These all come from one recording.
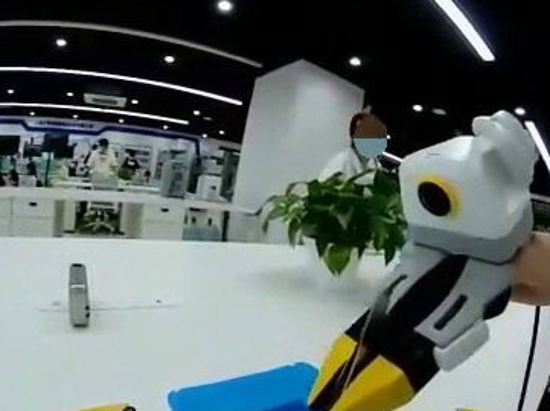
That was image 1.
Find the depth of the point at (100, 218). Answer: Approx. 4.41 meters
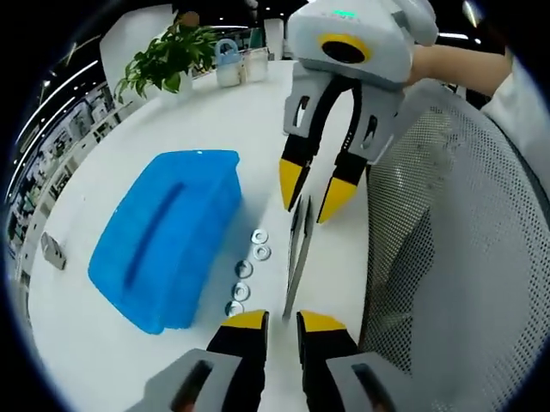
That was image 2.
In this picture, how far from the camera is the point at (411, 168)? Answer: Approx. 0.18 meters
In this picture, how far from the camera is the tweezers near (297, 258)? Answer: Approx. 0.15 meters
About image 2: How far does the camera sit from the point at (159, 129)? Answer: Approx. 0.35 meters
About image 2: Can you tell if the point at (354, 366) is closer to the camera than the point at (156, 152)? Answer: Yes
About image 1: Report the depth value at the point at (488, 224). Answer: Approx. 0.14 meters
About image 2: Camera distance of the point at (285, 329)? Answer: Approx. 0.12 meters
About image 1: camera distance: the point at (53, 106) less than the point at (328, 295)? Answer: No
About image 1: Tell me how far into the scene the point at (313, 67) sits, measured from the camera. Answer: Approx. 3.16 meters
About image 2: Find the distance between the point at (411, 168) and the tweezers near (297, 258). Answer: Approx. 0.17 meters
